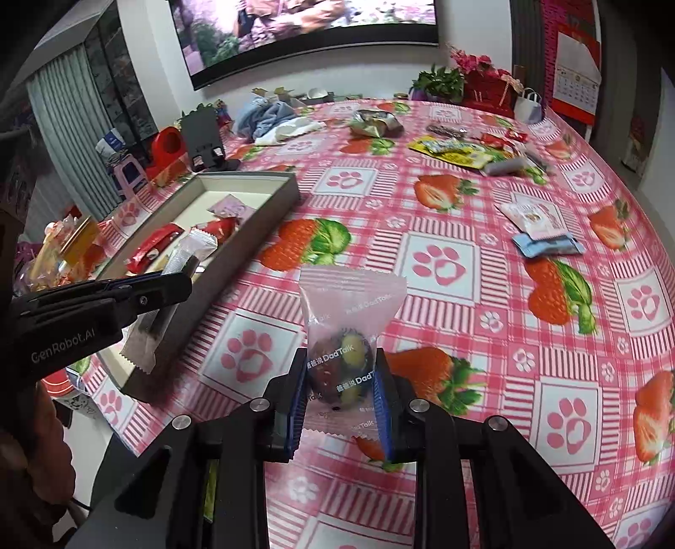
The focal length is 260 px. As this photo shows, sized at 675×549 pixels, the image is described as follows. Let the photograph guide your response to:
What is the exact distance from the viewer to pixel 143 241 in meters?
0.300

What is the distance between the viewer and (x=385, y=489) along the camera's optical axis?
120 millimetres

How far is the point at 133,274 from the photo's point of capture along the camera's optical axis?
0.903ft

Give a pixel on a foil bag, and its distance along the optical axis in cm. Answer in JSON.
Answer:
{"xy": [376, 120], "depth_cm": 37.0}

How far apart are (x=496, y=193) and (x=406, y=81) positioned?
4.829 feet

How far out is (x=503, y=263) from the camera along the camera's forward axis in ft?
0.668

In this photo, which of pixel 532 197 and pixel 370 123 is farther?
pixel 370 123

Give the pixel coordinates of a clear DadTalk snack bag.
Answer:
(346,330)

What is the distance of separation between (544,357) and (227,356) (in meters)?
0.250

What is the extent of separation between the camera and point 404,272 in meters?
0.214

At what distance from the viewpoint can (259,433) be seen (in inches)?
2.64

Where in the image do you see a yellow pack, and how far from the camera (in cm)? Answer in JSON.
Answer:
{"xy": [454, 150], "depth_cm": 32.9}

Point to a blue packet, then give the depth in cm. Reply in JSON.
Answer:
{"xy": [549, 245], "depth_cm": 18.9}

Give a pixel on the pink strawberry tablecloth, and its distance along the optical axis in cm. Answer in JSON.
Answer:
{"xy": [443, 262], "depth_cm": 21.4}

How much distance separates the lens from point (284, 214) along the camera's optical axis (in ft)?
0.944

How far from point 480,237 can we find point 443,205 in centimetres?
6.1

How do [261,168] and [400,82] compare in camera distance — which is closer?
[261,168]

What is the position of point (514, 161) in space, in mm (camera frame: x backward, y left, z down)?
(-279, -250, -184)

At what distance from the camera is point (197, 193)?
0.366m

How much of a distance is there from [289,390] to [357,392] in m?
0.030

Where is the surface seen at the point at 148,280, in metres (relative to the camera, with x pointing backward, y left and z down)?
(-0.117, 0.108, -0.005)

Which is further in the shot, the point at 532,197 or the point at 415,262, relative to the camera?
the point at 532,197

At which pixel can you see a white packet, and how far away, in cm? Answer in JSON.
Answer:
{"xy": [534, 218], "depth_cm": 20.2}
